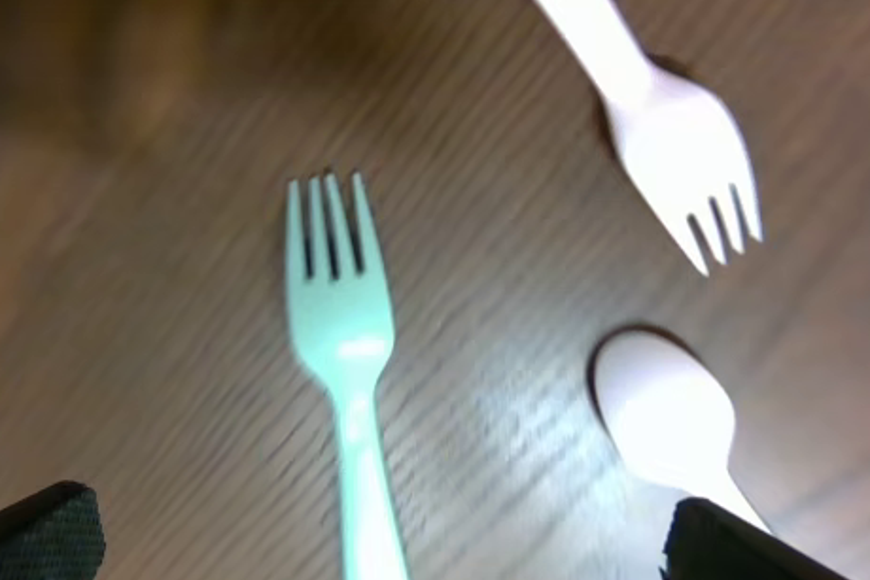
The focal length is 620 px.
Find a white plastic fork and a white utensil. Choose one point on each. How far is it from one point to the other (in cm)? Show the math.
White plastic fork: pixel (676, 135), depth ≈ 14.9 cm
White utensil: pixel (662, 401), depth ≈ 16.8 cm
Offset in the image plane ≈ 6.8 cm
Depth offset = 16.8 - 14.9 = 1.9 cm
Straight-line distance = √(offset in the image plane² + depth offset²) = √(6.8² + 1.9²) = 7.1 cm
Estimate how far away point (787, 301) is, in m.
0.17
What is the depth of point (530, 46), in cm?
14.3
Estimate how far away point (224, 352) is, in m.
0.17
